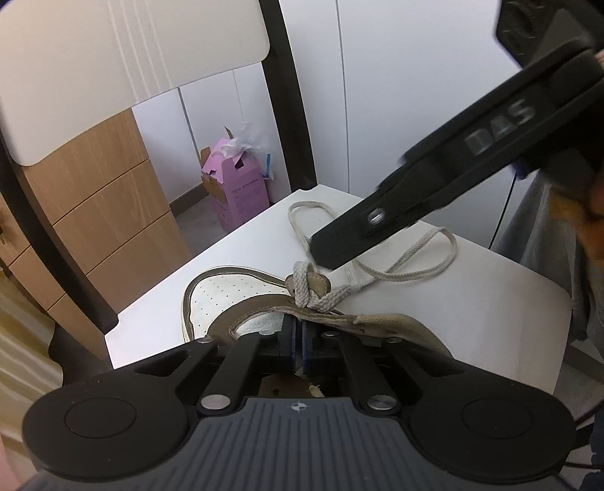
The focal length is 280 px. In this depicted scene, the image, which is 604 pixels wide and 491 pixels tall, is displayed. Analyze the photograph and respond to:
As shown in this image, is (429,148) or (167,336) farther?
(167,336)

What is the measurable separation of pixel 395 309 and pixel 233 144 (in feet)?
2.217

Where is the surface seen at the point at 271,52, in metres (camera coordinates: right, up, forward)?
(-0.031, 0.237, 0.273)

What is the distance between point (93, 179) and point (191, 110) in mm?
600

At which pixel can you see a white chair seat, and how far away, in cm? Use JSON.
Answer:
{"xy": [472, 321], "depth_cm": 20.4}

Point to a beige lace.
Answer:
(412, 261)

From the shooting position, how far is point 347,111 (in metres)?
0.531

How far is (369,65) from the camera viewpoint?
428 millimetres

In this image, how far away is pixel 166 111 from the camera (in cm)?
89.8

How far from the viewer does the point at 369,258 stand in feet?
0.896

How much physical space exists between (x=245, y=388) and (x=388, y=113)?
0.536 meters

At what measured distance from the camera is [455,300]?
22.3 cm

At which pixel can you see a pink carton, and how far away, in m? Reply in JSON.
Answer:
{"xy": [238, 189], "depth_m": 0.795}

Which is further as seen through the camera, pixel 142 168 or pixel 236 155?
pixel 236 155

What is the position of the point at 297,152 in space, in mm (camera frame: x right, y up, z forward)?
(0, 133, 363)

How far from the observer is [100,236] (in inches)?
19.97

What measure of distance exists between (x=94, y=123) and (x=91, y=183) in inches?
14.00

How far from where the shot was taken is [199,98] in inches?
32.69

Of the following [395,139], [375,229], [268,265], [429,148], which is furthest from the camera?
[395,139]

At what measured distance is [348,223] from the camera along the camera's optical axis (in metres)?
0.114
